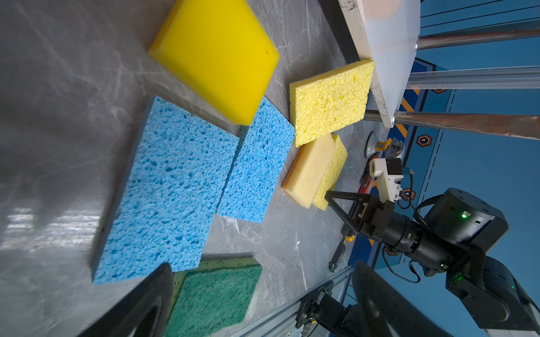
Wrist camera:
To open up space between the gripper and the bright yellow sponge at (332, 172), which way should the gripper move sideways?
(a) right (b) left
b
where is the yellow foam sponge at (329, 97) relative to the bright yellow sponge at (332, 172) in camera left/right, up/down, forward/back terms?
(a) left 0.050 m, down 0.092 m and back 0.122 m (b) right 0.050 m, up 0.092 m and back 0.122 m (c) right 0.050 m, down 0.092 m and back 0.122 m (d) left 0.050 m, up 0.092 m and back 0.122 m
d
Relative to where the green sponge at (214, 289) is, is the bright yellow sponge at (332, 172) closer to the lens or farther from it?
(a) closer (b) farther
b
In image coordinates, is the green sponge at (214, 289) located right or left of the yellow foam sponge at (329, 97)?
(a) right (b) left
b
Which way, up or down in the image, would the green sponge at (214, 289) have to slide to end up at the yellow foam sponge at (329, 97)?
(a) up (b) down
a
